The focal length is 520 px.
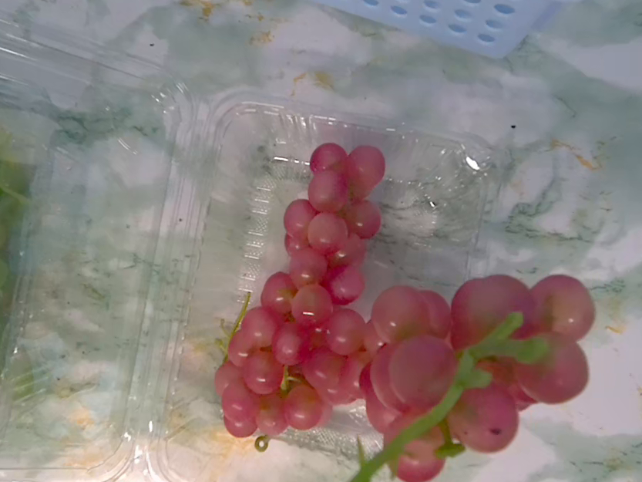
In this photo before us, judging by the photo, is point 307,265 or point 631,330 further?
point 631,330

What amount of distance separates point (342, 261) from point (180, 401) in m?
0.117

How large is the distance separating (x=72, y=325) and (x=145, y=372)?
1.91 inches

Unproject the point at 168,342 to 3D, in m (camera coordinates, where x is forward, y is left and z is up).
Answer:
(0.276, 0.084, -0.052)

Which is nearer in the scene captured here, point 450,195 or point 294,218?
point 294,218

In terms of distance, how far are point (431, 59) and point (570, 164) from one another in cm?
8.9

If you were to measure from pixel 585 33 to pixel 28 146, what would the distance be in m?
0.309

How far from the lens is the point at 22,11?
11.46 inches

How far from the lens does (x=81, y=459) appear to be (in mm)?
271

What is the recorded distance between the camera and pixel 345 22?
0.288m

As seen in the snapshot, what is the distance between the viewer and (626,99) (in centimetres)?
28.4

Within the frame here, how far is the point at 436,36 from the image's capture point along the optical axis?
10.84 inches

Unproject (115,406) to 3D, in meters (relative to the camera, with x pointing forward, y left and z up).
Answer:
(0.273, 0.113, -0.085)

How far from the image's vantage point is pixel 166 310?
0.909 feet

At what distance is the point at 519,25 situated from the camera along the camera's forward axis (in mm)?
236

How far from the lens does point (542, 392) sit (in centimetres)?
17.3
